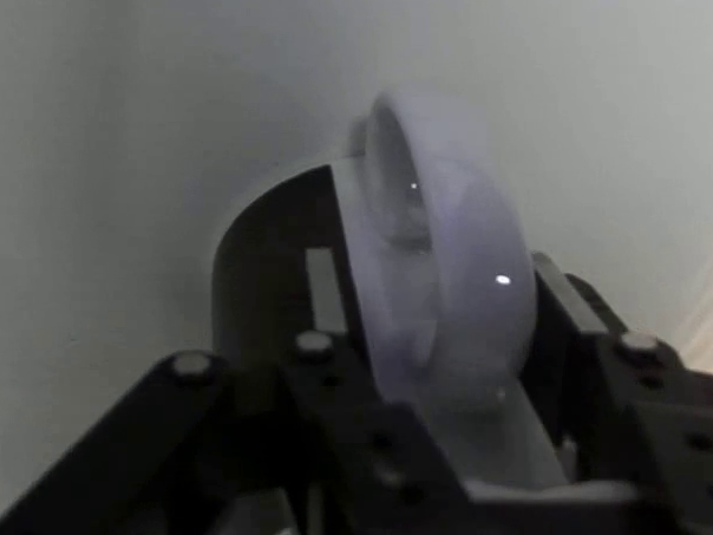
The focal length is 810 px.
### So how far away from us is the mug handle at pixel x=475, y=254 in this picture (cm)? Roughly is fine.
14 cm or so.

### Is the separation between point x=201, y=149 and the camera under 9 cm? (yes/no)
no

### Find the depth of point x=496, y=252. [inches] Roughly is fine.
The depth is 6 in.

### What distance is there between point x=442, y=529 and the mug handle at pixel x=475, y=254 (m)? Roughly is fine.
Close to 0.07 m.

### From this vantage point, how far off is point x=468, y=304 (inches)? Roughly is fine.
I'd estimate 6 in.

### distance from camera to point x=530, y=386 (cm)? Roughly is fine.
Approximately 16 cm.

